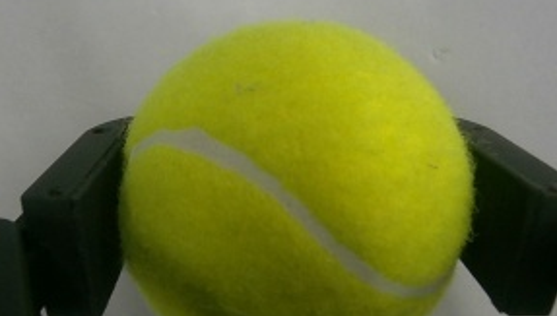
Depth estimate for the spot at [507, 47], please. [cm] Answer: Roughly 12.4 cm
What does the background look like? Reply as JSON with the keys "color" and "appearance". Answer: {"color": "light grey", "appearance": "plain and mostly smooth"}
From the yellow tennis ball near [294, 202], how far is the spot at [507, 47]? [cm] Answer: Roughly 9.6 cm
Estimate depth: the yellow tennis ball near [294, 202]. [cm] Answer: Roughly 6.4 cm
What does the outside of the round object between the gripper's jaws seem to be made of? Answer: It seems to be covered in fuzzy felt.
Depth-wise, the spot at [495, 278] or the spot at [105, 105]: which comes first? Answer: The spot at [495, 278]
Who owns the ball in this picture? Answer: I can't tell who owns the ball from the photo.
